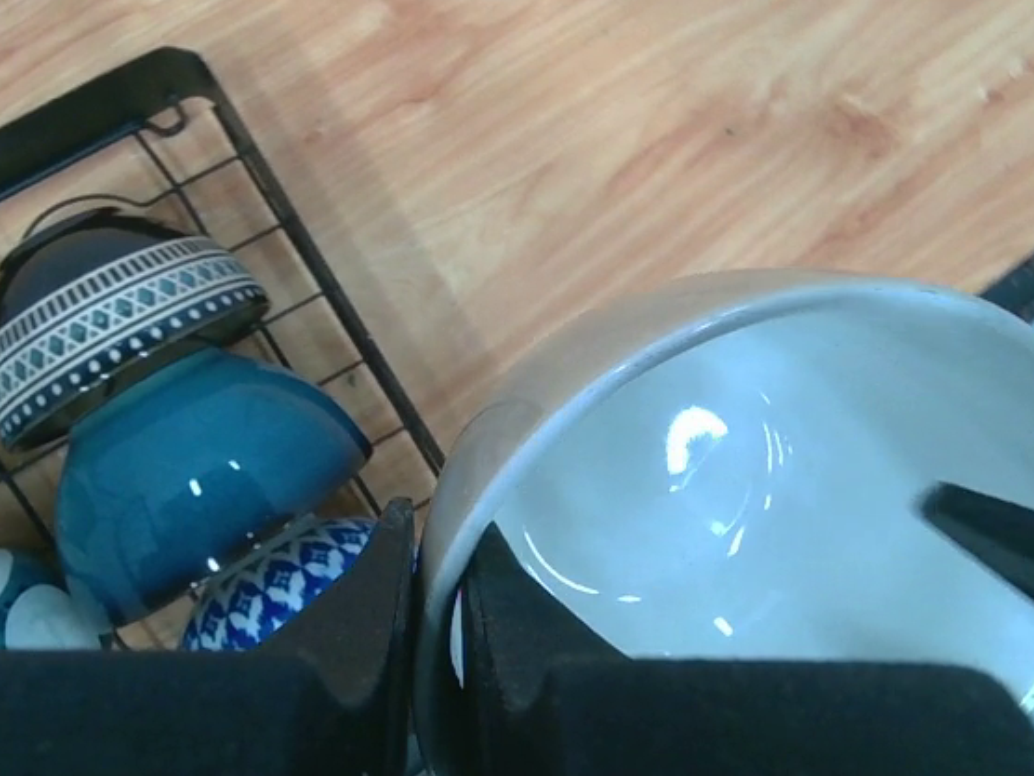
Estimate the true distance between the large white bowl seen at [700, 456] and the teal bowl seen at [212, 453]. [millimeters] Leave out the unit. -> 160
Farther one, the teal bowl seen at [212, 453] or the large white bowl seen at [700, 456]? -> teal bowl
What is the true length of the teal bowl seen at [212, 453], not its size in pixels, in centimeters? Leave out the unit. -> 10.6
